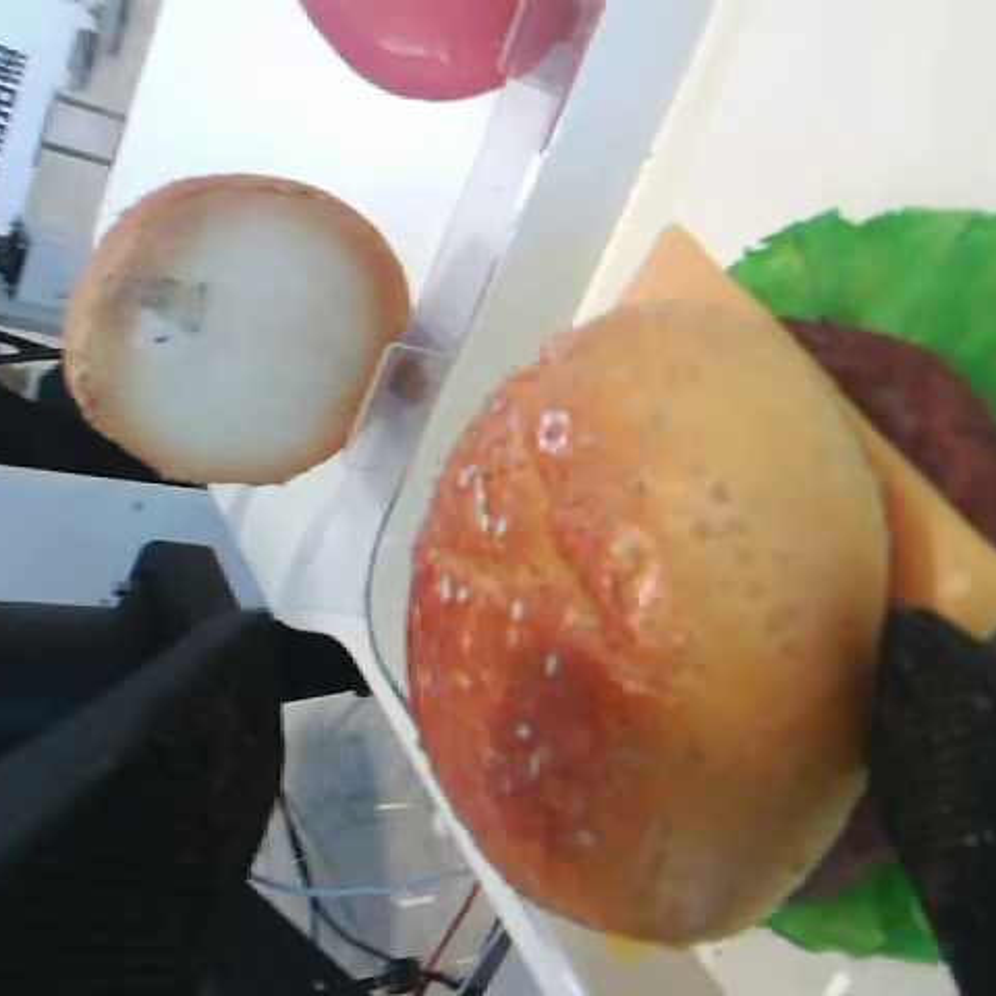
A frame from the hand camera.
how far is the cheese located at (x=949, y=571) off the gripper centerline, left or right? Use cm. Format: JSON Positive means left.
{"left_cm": -5}
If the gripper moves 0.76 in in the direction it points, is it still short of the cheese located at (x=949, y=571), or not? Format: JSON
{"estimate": false}
